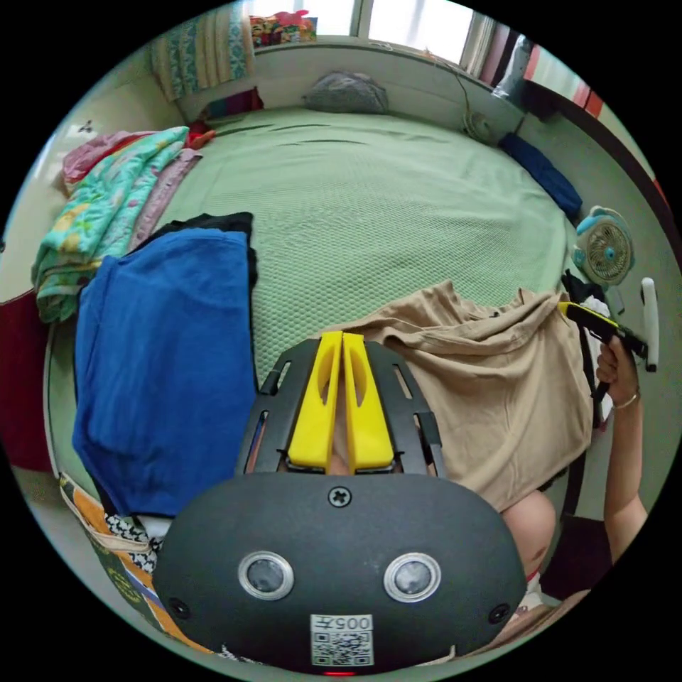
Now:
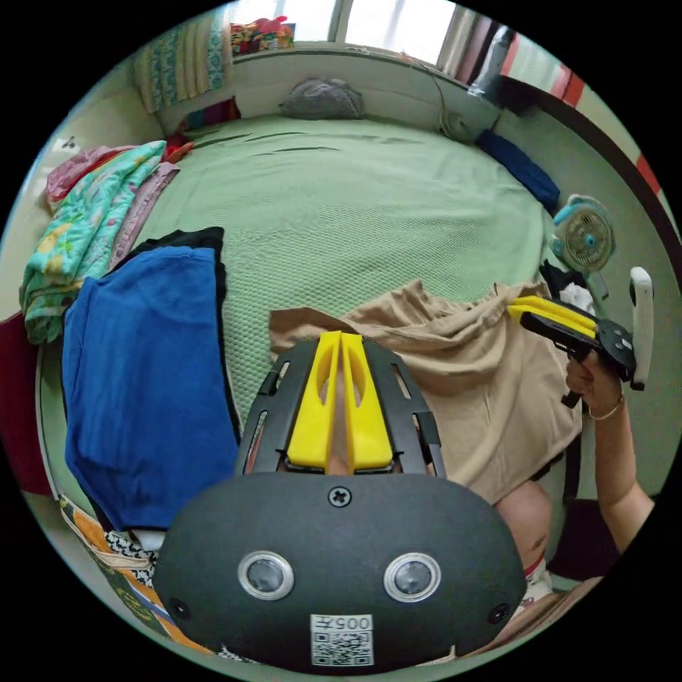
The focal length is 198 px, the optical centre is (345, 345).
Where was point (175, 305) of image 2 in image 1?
[204, 287]
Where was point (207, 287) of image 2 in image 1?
[238, 271]
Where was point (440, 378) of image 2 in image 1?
[465, 380]
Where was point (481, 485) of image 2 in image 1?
[493, 491]
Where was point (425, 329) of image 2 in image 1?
[455, 331]
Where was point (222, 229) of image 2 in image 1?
[251, 215]
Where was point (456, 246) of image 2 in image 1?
[483, 249]
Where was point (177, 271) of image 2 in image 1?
[206, 253]
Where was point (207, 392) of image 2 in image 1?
[234, 380]
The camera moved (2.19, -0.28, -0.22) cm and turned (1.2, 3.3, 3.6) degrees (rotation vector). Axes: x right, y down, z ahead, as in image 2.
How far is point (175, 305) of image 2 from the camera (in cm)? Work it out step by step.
Match in image 1: (204, 287)
Lens distortion: too large to triangulate
Depth: about 15.0 cm
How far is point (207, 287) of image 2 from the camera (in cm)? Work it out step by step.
Match in image 1: (238, 271)
Lens distortion: too large to triangulate
Depth: about 16.6 cm
